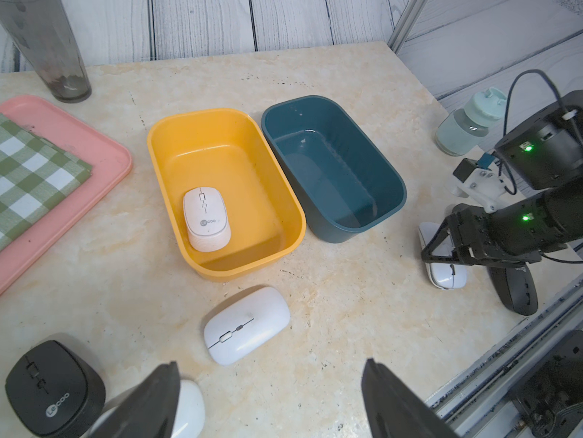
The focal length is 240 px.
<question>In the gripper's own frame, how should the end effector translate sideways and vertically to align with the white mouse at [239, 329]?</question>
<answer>27 millimeters to the left; 138 millimeters down.</answer>
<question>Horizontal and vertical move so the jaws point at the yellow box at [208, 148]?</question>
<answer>91 millimeters to the left; 16 millimeters up.</answer>
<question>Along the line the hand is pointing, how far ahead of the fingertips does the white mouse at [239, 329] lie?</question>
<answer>~143 millimeters.</answer>
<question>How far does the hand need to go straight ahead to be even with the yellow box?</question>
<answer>~363 millimeters.</answer>
